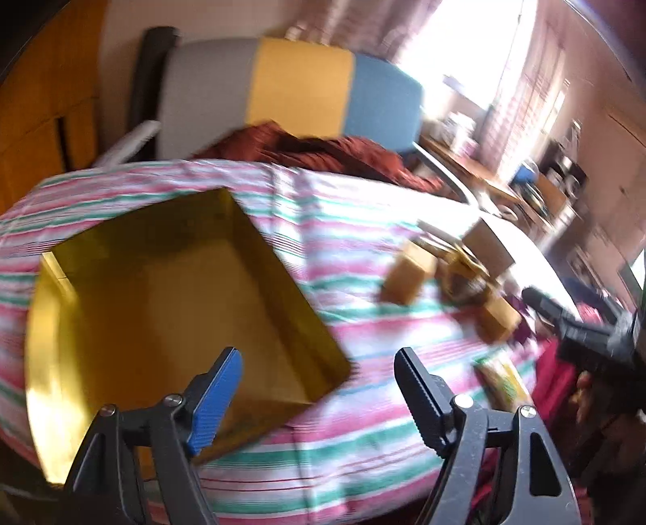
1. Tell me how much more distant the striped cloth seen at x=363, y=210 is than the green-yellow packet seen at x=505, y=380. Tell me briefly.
The striped cloth seen at x=363, y=210 sits 20.4cm further back.
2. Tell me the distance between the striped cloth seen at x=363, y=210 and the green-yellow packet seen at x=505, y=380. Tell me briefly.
approx 34.7cm
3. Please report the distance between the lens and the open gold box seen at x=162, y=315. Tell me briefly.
Roughly 21.6cm from the viewpoint.
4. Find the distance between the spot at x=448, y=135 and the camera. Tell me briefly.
Depth: 110.3cm.
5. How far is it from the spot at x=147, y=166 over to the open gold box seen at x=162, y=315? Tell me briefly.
Around 38.0cm.
